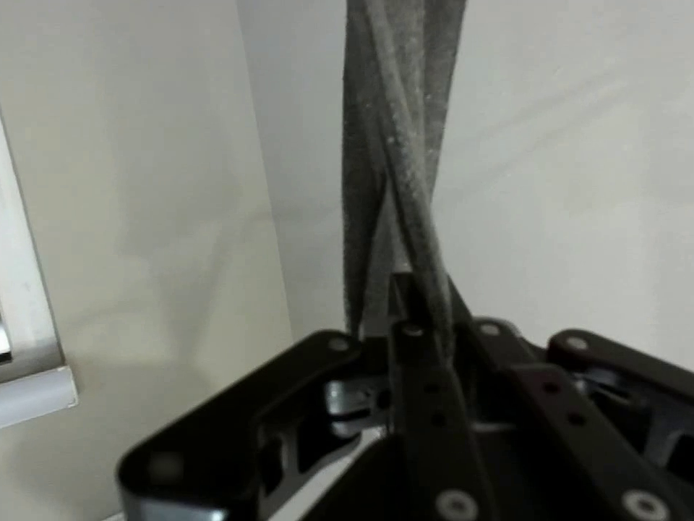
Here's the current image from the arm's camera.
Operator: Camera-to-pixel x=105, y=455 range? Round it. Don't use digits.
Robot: one hundred twenty-six centimetres
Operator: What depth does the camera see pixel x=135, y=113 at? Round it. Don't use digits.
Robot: one hundred twenty-three centimetres
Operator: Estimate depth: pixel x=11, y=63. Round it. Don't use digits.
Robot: one hundred nine centimetres
